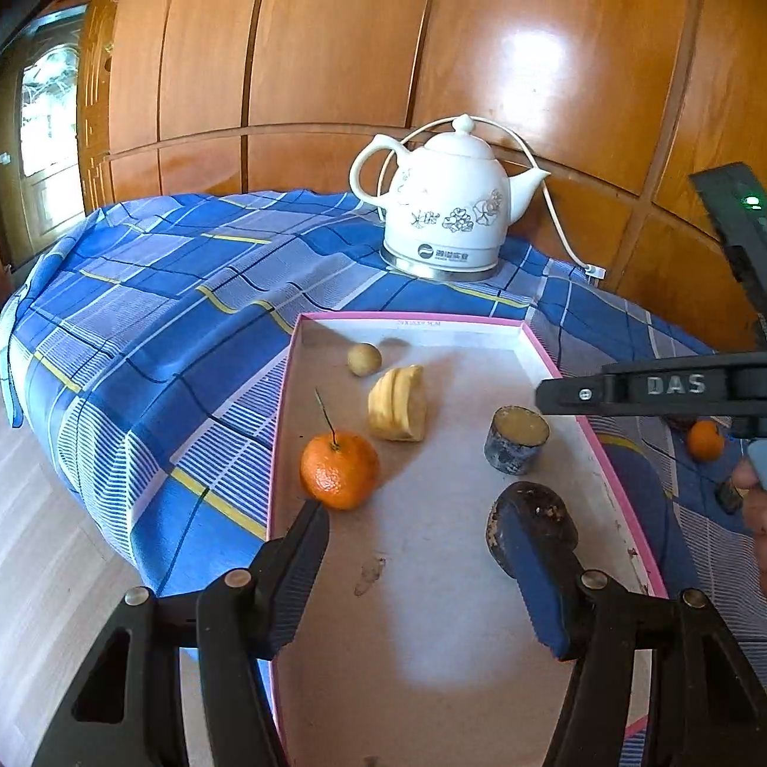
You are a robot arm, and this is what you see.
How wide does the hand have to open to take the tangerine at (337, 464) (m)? 0.039
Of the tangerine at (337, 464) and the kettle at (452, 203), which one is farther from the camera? kettle
